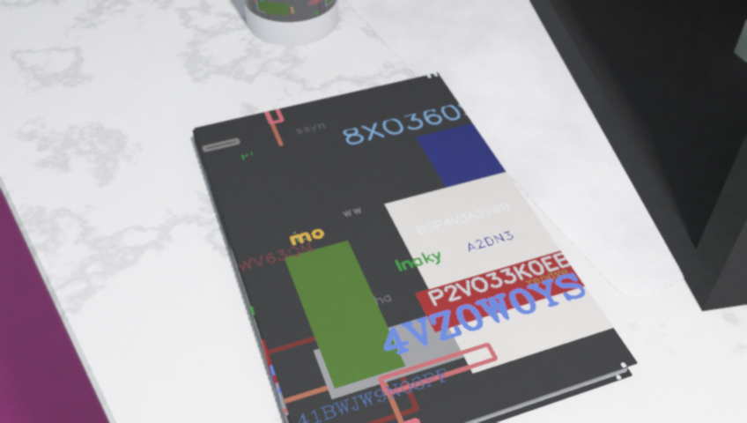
Q: For this image, determine the depth of the book seen at (399, 263). Answer in centimeters. No need to be exact. Number only.
A: 33
Q: Which is further into the scene, the spot at (458, 226) or the spot at (471, 363)?
A: spot at (458, 226)
Q: What's the z-distance of the spot at (523, 377) from the camera? Answer in centimeters. No need to be exact. Number only.
A: 30
Q: How far from the camera would you say the spot at (37, 396) is? Answer in centimeters. No need to be exact. Number only.
A: 108
Q: quick q: the spot at (156, 338) under 20 cm from the cam?
A: no
